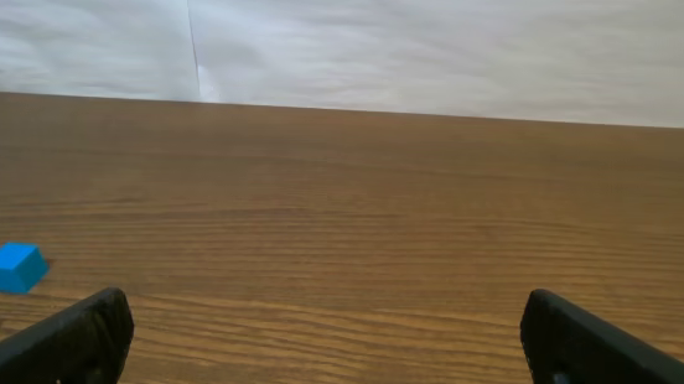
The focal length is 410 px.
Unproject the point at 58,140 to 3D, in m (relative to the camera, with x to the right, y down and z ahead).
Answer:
(-0.369, -0.067, 0.509)

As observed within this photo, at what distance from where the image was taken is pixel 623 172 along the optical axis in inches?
20.13

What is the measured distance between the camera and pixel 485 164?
20.21 inches

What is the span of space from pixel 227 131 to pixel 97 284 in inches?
11.31

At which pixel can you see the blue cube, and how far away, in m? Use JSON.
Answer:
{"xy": [15, 266], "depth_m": 0.295}

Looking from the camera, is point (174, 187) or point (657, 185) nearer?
point (174, 187)

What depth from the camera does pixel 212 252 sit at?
358 millimetres

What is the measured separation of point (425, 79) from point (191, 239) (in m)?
0.414

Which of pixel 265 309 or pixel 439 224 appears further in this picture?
pixel 439 224

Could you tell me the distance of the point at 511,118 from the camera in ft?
2.092

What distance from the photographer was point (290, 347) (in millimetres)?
281

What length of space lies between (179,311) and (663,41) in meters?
0.686

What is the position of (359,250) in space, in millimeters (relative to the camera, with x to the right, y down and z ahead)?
(16, 53, 369)

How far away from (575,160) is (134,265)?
20.72 inches

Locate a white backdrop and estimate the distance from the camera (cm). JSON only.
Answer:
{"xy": [428, 20], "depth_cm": 55.9}

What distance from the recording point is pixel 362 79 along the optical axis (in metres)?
0.610

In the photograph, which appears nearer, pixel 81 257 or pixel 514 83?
pixel 81 257

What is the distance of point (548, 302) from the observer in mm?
89

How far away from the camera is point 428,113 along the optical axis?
0.638 m
